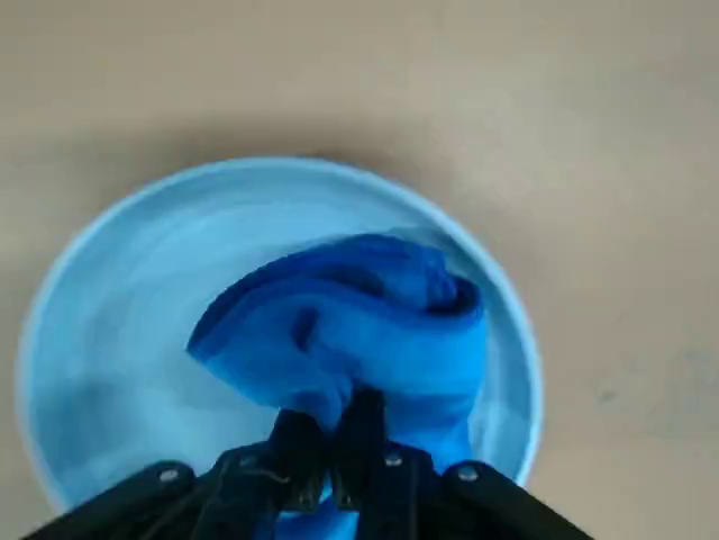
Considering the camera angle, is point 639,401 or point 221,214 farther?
point 639,401

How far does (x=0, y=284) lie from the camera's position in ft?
0.59

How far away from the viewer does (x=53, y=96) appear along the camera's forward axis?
16.4 centimetres

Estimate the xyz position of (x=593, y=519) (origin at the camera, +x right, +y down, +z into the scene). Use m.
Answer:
(0.112, 0.119, 0.209)

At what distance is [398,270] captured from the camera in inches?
5.94

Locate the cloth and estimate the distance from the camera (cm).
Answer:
(360, 339), 14.2 cm

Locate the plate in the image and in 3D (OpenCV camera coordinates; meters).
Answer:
(101, 339), at (-0.106, 0.026, 0.175)

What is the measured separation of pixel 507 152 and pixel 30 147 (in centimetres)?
18.6

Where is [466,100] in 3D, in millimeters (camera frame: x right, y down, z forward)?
(40, -66, 165)

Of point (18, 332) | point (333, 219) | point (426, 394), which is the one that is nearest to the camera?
point (426, 394)

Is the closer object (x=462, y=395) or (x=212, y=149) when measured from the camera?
(x=462, y=395)

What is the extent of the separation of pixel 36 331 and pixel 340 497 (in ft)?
0.42

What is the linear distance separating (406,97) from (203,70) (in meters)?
0.08

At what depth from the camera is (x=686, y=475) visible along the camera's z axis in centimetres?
20.3

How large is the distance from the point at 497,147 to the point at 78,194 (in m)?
0.17

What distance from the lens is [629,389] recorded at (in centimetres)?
19.3

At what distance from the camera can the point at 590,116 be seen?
6.54 inches

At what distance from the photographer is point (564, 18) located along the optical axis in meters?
0.16

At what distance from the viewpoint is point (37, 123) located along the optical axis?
16.6 cm
